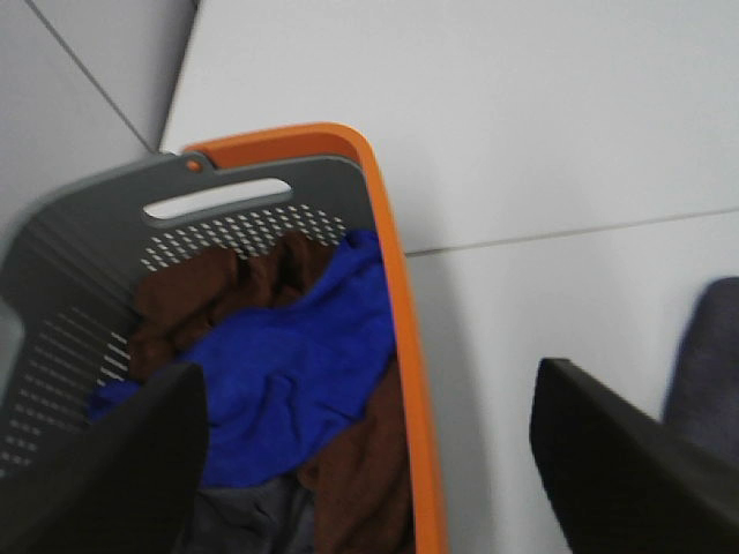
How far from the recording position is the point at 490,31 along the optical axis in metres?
0.68

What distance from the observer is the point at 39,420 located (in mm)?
387

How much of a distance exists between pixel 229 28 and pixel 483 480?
691 mm

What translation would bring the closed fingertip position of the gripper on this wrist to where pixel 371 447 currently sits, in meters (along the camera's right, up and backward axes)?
(0.003, -0.094, -0.248)

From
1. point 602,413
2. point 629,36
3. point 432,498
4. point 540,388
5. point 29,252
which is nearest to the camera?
point 602,413

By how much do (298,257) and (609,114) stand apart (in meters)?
0.35

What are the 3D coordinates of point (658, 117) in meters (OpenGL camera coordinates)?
(0.282, 0.130, -0.557)

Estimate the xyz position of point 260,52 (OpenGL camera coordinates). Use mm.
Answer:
(-144, 268, -771)

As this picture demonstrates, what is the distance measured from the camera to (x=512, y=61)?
0.65 meters

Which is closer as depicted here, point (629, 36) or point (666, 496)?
point (666, 496)

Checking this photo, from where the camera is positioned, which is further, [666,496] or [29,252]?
[29,252]

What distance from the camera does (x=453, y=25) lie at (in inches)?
27.70

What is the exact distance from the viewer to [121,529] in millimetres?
82

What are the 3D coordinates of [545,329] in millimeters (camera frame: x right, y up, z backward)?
(146, -64, -470)

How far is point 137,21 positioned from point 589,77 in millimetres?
567

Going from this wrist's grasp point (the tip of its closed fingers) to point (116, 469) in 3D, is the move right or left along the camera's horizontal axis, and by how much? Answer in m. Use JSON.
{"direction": "left", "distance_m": 0.035}

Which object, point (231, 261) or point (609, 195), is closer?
point (231, 261)

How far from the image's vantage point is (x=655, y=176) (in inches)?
20.59

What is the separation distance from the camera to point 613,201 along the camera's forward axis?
519 mm

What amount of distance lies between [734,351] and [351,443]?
29.0 centimetres

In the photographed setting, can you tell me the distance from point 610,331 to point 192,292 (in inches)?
13.30

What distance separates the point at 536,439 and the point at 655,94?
55.4 centimetres

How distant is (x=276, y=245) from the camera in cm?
46.7

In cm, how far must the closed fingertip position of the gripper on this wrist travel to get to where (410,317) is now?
16.7

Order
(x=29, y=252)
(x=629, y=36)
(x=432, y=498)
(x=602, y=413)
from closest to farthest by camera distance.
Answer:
1. (x=602, y=413)
2. (x=432, y=498)
3. (x=29, y=252)
4. (x=629, y=36)

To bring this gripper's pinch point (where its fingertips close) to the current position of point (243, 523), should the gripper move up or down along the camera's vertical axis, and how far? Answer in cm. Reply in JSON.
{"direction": "down", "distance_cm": 15.4}

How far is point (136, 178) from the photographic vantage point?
0.41 meters
